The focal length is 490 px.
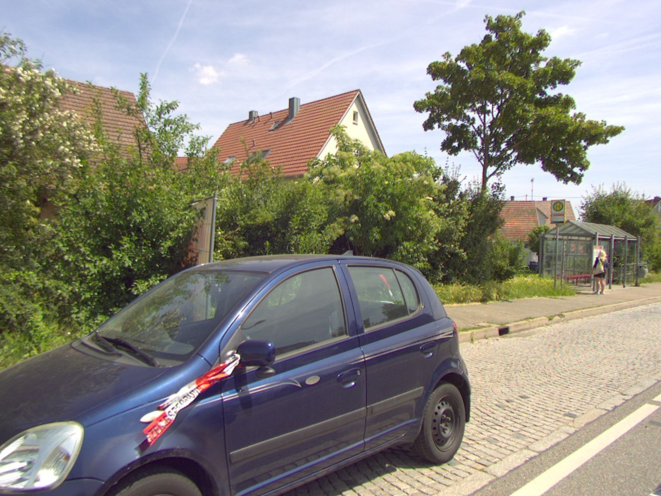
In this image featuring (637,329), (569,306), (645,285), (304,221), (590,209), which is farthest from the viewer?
(590,209)

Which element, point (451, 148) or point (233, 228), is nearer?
point (233, 228)

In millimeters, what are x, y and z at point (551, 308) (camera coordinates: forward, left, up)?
(13557, -5618, -1491)

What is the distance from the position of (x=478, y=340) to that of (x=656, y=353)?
8.44 feet

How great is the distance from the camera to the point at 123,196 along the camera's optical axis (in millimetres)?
6127

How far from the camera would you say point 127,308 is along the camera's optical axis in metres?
3.33

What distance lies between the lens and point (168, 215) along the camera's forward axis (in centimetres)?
638

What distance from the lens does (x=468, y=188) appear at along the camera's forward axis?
15.7 meters

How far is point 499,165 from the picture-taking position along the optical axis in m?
15.5

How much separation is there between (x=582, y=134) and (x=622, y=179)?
1532cm

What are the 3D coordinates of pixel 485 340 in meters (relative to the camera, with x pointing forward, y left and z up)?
(9.43, -2.77, -1.62)

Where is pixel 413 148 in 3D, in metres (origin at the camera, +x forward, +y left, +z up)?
(13.12, -2.08, 2.47)

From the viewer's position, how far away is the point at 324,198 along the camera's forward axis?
1170cm

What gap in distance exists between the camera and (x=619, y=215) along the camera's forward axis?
26.0m

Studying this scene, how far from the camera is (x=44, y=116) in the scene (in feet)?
17.2

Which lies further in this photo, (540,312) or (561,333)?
(540,312)

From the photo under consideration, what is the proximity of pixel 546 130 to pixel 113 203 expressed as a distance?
11.9 m

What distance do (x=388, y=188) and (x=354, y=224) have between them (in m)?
1.12

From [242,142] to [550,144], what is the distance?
34.3ft

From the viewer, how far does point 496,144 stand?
15.7 m

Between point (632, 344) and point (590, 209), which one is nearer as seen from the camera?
point (632, 344)

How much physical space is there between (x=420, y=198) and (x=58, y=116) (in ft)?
26.5

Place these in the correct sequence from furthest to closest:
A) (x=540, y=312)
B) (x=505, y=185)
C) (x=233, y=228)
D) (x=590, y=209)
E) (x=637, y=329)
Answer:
(x=590, y=209) → (x=505, y=185) → (x=540, y=312) → (x=637, y=329) → (x=233, y=228)
